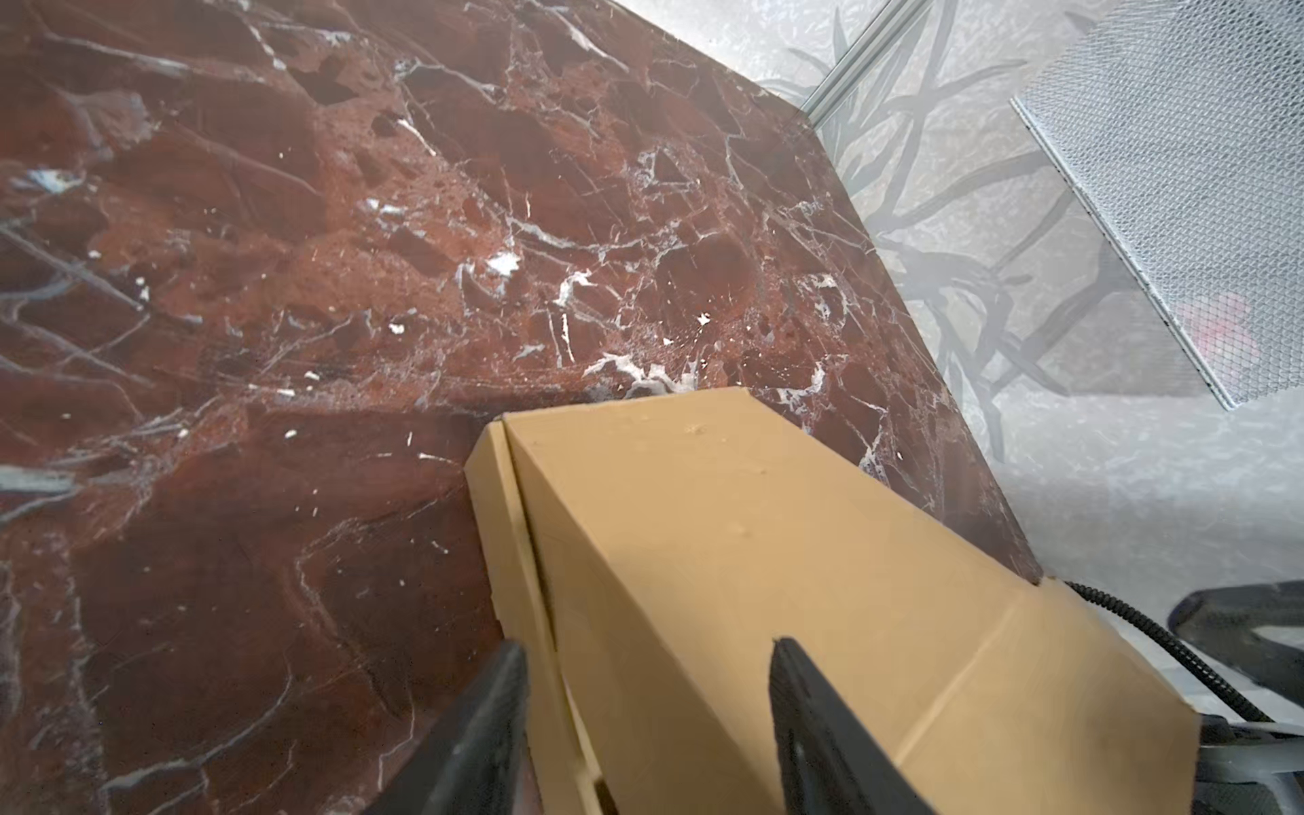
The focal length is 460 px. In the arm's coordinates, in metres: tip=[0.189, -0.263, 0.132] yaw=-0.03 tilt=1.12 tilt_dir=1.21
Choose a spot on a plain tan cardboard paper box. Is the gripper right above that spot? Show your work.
Plain tan cardboard paper box: at (681, 533)
Going straight down, the gripper lands at: (472, 690)
Gap right in the picture: about 0.033 m
Gap up in the picture: about 0.040 m
Picture right, in the arm's axes = (cos(yaw), sin(yaw)) = (cos(-0.03), sin(-0.03)) = (1.000, -0.030)
Picture up, in the arm's axes = (-sin(yaw), cos(yaw)) = (0.030, 1.000)
Move = gap right * picture right + gap up * picture up = 0.033 * (1.000, -0.030) + 0.040 * (0.030, 1.000) = (0.034, 0.039) m
New position = tip + move = (0.189, -0.263) + (0.034, 0.039) = (0.223, -0.224) m
Distance to move = sqrt(0.034^2 + 0.039^2) = 0.052 m
Lined up (within 0.02 m)? 0.052 >= 0.02, so no
